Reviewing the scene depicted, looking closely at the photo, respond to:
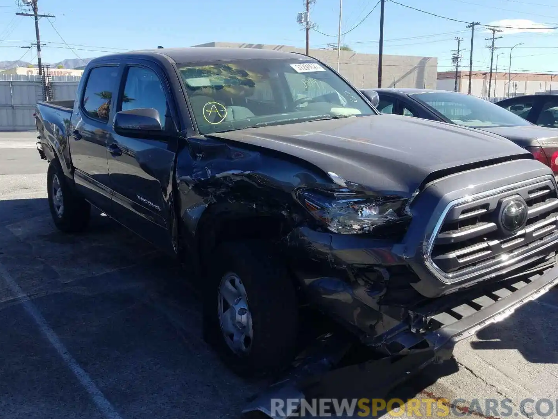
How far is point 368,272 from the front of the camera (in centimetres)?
261

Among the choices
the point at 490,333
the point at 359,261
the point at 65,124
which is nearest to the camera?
the point at 359,261

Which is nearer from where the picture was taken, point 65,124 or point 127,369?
point 127,369

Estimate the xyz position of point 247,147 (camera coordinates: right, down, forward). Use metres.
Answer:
(-0.19, -0.37, 3.25)

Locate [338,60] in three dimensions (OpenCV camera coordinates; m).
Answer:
(4.99, -12.59, 46.09)

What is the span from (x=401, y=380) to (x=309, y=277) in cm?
93

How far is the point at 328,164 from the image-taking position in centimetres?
282

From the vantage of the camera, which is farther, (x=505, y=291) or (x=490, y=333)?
(x=490, y=333)

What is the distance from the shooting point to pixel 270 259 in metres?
3.01

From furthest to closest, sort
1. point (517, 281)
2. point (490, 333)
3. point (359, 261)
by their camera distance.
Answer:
point (490, 333)
point (517, 281)
point (359, 261)

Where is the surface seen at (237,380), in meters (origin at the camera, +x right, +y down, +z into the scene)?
(-0.25, 1.05, 3.40)

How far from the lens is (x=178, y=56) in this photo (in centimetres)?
423

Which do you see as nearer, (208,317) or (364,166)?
(364,166)

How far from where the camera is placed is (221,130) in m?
3.75

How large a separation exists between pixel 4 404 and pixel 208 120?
213cm

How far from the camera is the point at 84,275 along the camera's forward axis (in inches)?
208

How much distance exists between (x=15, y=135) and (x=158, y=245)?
22451 millimetres

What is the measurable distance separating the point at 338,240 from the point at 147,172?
198 cm

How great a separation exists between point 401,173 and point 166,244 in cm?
201

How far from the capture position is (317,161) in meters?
2.86

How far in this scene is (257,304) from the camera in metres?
2.96

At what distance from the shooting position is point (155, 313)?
14.4 ft

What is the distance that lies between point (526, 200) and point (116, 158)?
318cm
